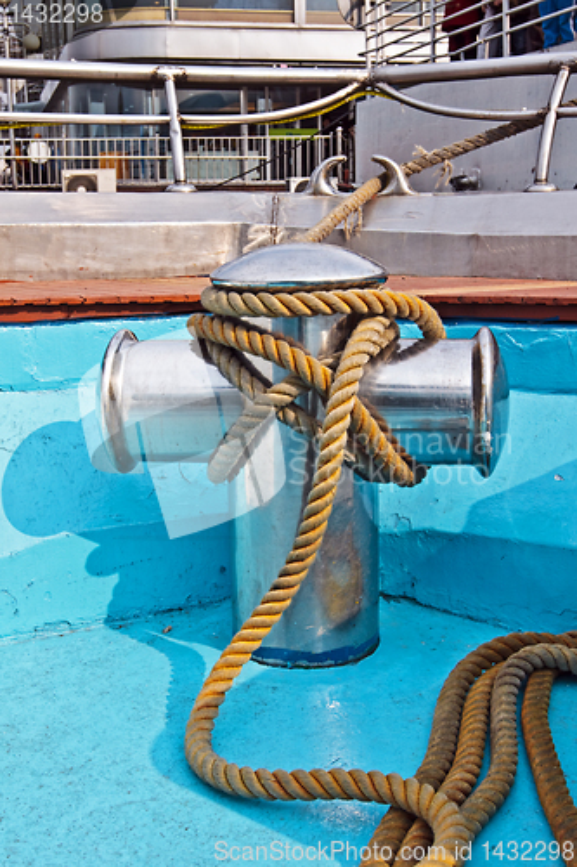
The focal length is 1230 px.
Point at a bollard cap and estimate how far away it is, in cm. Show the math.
Location: (298, 269)
Edges: (213, 271), (382, 267)
Apparent size = √((382 − 213)² + (271 − 267)²) = 169 px
Real size ≈ 19.6 cm
Depth = focal length × real size ÷ apparent size = 1230 × 19.6 ÷ 169 = 142.7 cm
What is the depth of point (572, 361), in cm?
160.8
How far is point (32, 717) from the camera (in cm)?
148.1
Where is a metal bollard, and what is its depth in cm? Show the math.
Location: (205, 408)
Edges: (101, 401), (486, 474)
Apparent size = √((486 − 101)² + (474 − 401)²) = 392 px
Real size ≈ 47.9 cm
Depth = focal length × real size ÷ apparent size = 1230 × 47.9 ÷ 392 = 150.3 cm
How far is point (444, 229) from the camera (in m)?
2.146
